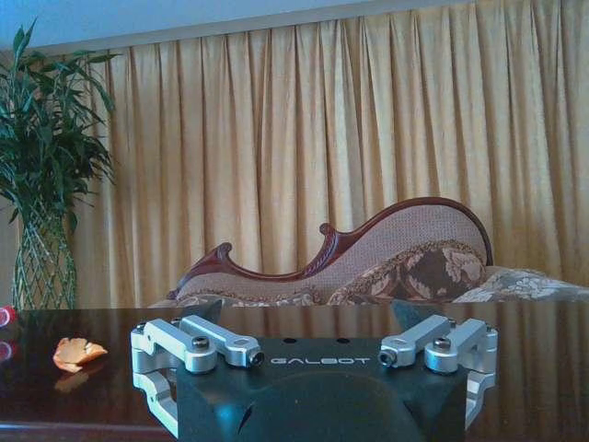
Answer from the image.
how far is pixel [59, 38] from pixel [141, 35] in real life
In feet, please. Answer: 1.7 feet.
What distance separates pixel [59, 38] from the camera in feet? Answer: 7.8 feet.
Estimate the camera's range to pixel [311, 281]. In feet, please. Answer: 6.2 feet.
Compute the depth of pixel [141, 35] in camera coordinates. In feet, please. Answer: 8.2 feet.
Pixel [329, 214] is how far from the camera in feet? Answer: 8.0 feet.
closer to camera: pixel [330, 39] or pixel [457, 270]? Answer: Pixel [457, 270].
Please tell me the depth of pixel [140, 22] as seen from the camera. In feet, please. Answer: 7.4 feet.
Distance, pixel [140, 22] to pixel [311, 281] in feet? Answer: 6.3 feet.
